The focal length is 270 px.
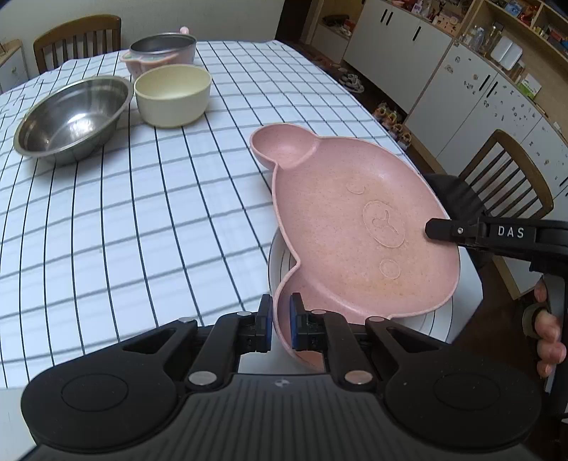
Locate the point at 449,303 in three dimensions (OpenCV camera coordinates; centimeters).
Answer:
(20.5, 8.2, 27.1)

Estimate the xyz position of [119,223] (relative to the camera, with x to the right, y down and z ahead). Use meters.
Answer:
(-0.165, -0.013, 0.234)

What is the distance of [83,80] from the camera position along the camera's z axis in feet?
0.894

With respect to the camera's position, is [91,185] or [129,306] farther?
[91,185]

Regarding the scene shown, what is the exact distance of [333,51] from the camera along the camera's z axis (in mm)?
2270

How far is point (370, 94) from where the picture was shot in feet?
7.046

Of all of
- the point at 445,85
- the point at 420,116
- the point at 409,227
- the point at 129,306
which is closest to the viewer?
the point at 129,306

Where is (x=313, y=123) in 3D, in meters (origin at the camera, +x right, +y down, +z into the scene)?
(0.051, -0.180, 0.395)

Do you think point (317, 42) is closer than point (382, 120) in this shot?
No

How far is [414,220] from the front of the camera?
0.236 metres

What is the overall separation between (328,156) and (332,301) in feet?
0.491

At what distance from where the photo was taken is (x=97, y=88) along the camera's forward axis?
28.9 centimetres

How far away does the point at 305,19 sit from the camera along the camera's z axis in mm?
2325

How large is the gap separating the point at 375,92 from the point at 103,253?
2543 millimetres

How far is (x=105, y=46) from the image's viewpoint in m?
0.708

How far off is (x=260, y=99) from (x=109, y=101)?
247 millimetres

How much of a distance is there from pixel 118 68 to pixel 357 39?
2.395 m

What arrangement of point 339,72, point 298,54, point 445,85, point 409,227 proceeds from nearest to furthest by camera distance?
point 409,227, point 298,54, point 445,85, point 339,72

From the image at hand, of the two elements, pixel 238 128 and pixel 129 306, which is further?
pixel 238 128

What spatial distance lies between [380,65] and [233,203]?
2325 millimetres

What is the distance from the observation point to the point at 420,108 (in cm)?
167.9

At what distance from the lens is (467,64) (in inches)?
46.40

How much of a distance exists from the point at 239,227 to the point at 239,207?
0.99 inches
